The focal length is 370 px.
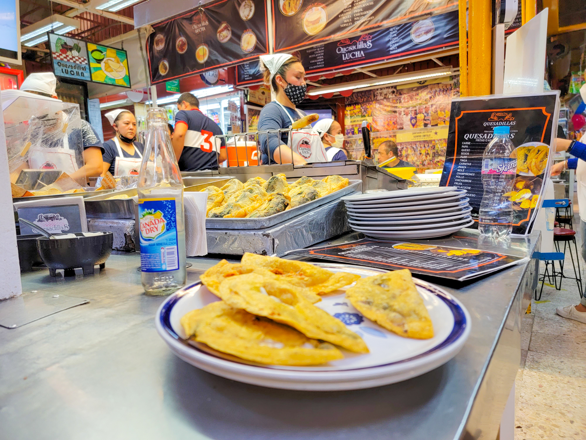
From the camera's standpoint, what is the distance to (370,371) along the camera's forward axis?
0.38 metres

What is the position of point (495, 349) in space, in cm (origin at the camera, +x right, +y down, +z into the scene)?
(30, 19, 54)

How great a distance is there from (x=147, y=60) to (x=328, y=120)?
3.79 meters

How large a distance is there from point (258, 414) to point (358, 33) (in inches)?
176

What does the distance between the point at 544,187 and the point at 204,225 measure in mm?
1354

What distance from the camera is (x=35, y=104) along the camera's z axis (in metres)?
2.16

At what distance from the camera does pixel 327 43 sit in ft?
16.9

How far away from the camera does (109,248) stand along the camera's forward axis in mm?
1141

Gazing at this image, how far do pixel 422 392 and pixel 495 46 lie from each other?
2215mm

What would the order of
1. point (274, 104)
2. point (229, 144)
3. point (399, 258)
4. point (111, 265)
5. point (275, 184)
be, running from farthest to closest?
point (229, 144) > point (274, 104) > point (275, 184) > point (111, 265) > point (399, 258)

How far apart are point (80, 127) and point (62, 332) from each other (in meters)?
2.37

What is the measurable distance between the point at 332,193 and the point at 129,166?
3346 mm

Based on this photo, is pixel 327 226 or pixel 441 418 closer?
pixel 441 418

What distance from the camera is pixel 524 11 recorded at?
243 cm

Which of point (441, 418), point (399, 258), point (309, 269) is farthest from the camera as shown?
point (399, 258)

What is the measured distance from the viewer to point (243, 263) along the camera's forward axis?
723mm

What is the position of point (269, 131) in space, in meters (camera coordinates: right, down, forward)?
(-0.12, -0.45, 1.88)

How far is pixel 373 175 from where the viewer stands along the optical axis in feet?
6.50

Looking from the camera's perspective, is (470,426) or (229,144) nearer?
(470,426)

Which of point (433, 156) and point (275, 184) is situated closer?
point (275, 184)

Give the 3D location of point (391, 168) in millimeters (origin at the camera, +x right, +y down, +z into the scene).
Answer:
(1507, -788, 5598)

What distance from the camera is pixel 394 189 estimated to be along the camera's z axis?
94.3 inches

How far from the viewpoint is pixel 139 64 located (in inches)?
278
